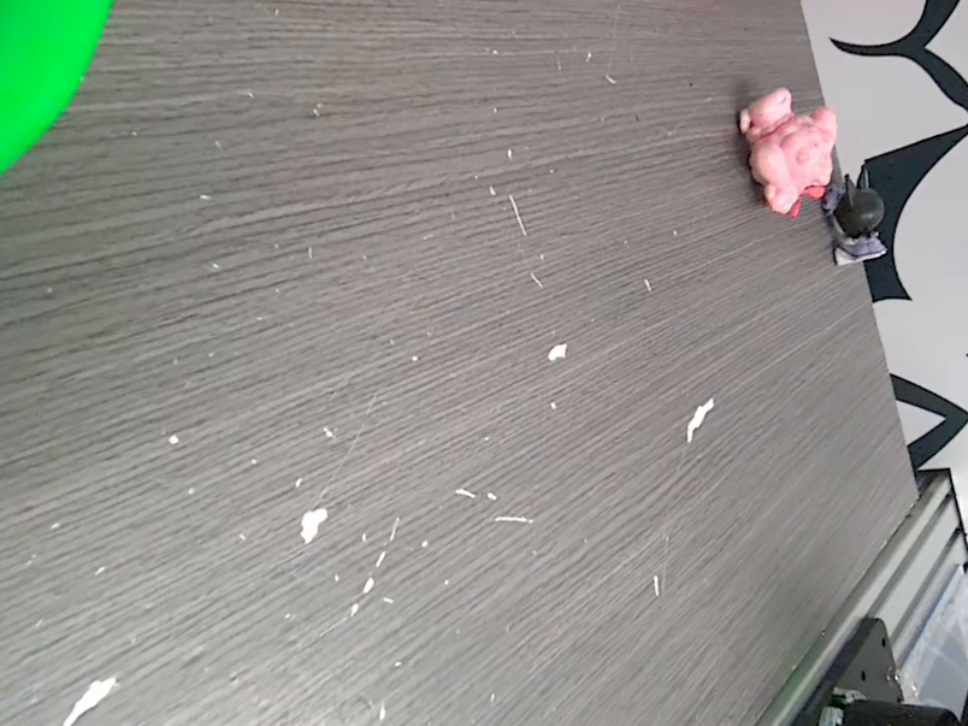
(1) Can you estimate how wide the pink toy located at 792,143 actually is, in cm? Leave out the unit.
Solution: 5.5
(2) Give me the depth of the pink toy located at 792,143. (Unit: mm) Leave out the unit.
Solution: 481
